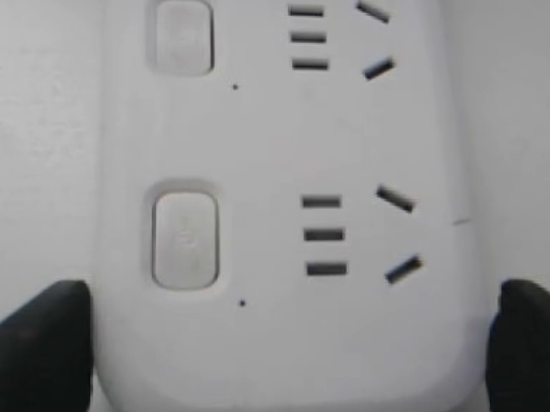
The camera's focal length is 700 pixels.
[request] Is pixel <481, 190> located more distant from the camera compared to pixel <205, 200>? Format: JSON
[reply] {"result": true}
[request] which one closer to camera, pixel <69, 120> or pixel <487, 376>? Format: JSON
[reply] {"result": "pixel <487, 376>"}
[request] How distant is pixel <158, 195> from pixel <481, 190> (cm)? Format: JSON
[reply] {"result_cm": 8.2}
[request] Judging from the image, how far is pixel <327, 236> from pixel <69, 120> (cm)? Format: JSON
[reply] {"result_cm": 7.2}
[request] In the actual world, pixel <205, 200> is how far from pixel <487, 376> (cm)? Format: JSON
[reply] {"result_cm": 5.7}
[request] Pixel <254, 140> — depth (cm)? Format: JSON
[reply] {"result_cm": 12.6}
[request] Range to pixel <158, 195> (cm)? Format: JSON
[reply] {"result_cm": 12.2}
